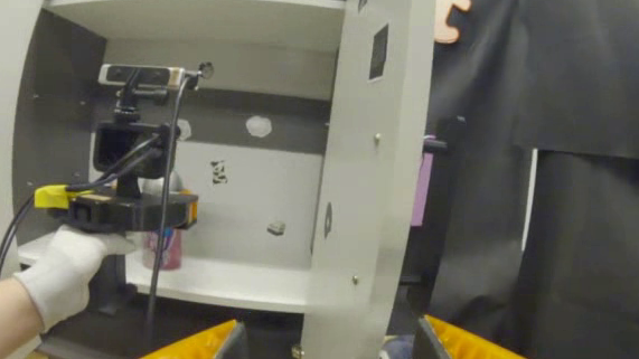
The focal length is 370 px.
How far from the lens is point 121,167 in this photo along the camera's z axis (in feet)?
0.947

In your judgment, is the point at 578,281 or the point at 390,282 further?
the point at 578,281

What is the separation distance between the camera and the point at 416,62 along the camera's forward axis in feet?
0.572

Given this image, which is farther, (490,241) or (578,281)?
(490,241)

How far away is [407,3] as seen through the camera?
0.179 meters

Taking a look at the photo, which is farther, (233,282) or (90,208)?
(233,282)

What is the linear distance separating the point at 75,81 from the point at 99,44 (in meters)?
0.105

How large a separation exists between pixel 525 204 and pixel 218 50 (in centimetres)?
90.4

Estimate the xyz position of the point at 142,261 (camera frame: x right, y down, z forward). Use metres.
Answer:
(-0.274, 0.142, 0.493)

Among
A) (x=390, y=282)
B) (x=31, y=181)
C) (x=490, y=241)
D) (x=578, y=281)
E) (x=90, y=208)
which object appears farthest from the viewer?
(x=490, y=241)

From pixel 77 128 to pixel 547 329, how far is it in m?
1.165

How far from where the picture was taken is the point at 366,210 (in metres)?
0.219

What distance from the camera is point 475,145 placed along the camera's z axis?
35.61 inches

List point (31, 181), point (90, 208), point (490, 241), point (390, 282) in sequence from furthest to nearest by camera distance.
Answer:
point (490, 241) → point (31, 181) → point (90, 208) → point (390, 282)

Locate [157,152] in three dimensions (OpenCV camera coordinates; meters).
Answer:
(-0.151, -0.029, 0.308)

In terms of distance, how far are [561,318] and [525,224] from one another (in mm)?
340

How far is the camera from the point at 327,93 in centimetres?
64.1

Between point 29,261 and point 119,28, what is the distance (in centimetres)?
46.5

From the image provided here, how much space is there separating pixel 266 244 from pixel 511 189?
696 millimetres

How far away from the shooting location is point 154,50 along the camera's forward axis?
0.597m

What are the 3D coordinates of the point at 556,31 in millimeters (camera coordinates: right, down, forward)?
(645, -462, 739)

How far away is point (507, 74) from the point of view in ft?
2.918

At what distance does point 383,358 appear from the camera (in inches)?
20.40
